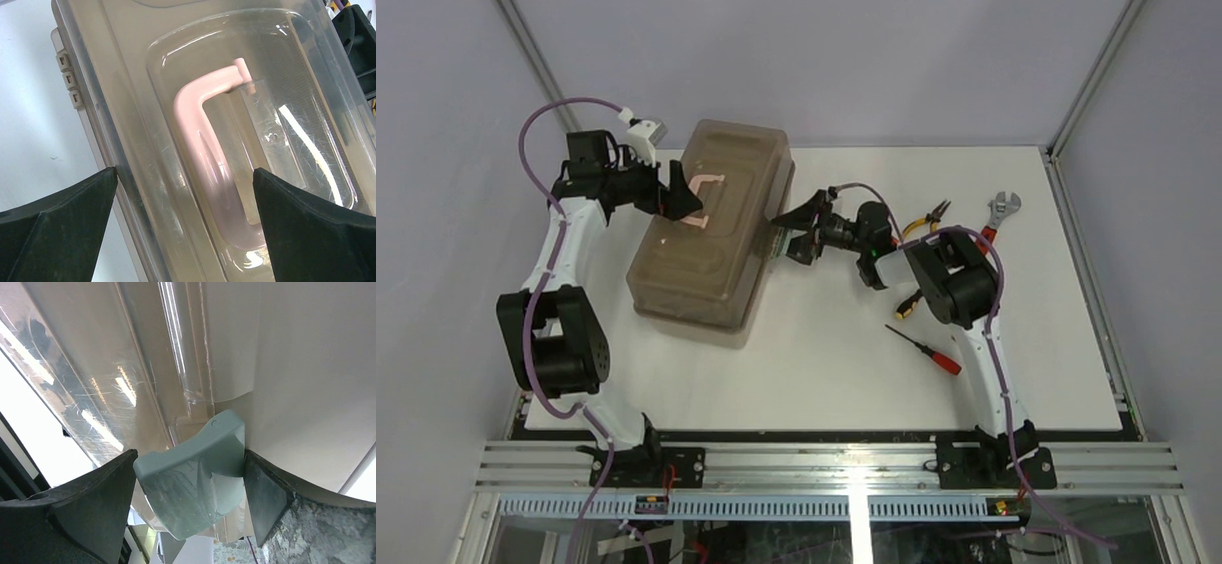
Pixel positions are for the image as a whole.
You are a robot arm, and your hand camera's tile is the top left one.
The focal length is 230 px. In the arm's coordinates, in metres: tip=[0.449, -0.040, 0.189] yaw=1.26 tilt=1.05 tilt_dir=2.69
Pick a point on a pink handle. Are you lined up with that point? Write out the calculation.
Pink handle: at (212, 171)
Going straight down, the gripper lands at: (183, 173)
Offset right in the image ~ 0.011 m
Offset up in the image ~ 0.001 m
Image right, in the arm's axes = (cos(yaw), sin(yaw)) = (cos(1.26), sin(1.26)) = (0.306, 0.952)
Image up, in the arm's axes = (-sin(yaw), cos(yaw)) = (-0.952, 0.306)
Move = offset right * image right + offset up * image up = 0.011 * (0.306, 0.952) + 0.001 * (-0.952, 0.306) = (0.002, 0.011) m
Target = tip + move = (0.449, -0.040) + (0.002, 0.011) = (0.451, -0.029) m
Distance to move = sqrt(0.002**2 + 0.011**2) = 0.011 m
Lined up (within 0.02 m)? 0.011 < 0.02, so yes
